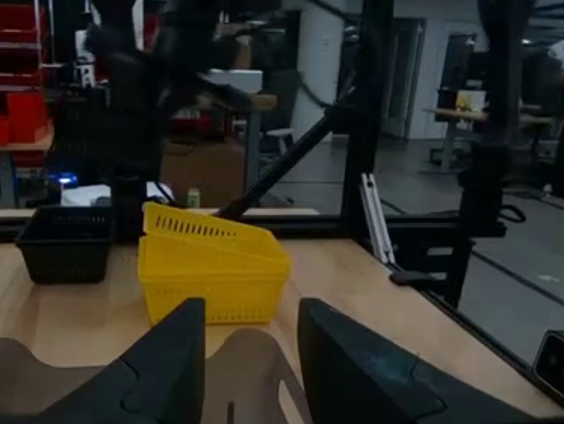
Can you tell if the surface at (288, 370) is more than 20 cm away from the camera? yep
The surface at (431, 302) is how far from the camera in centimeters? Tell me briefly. Somewhere near 62.0 cm.
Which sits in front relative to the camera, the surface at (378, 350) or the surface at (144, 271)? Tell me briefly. I'd say the surface at (378, 350).
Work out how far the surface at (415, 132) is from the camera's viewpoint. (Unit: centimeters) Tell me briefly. Looks like 507.5 cm.
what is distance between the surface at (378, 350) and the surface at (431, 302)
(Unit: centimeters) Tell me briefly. About 57.1 cm, straight-line.
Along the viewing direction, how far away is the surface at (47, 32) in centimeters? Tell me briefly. I'd estimate 429.9 cm.
